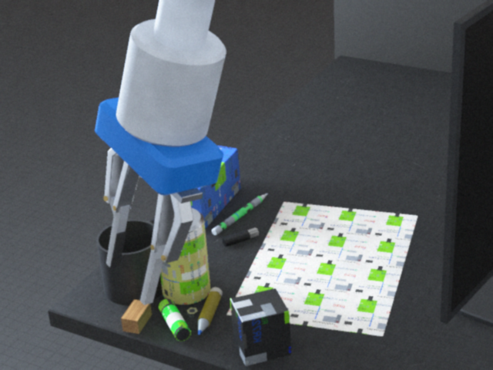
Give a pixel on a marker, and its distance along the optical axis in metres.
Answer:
(209, 309), 1.351 metres

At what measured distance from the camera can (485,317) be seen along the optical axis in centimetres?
131.3

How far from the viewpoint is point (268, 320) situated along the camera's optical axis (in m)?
1.248

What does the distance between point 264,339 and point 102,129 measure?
0.521 m

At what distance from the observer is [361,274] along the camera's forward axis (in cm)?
142.8

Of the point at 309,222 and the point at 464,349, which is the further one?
the point at 309,222

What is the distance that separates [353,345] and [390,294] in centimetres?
11.9

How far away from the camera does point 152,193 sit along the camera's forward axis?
126.86 inches

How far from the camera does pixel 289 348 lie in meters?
1.279

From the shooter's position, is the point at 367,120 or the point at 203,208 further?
the point at 367,120

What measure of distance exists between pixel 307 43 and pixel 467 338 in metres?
3.024

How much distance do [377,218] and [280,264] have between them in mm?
186

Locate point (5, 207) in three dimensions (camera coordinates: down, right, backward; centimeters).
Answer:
(7.1, -75.6, -320.1)

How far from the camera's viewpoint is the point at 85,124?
12.076 feet

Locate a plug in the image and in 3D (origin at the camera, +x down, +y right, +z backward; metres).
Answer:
(239, 237), at (0.077, -0.010, -1.509)

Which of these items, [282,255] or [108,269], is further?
[282,255]

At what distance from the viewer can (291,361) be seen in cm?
127.4

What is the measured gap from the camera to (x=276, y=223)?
1.554m

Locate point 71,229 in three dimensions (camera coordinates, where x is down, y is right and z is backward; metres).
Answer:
(0.133, -0.526, -3.067)
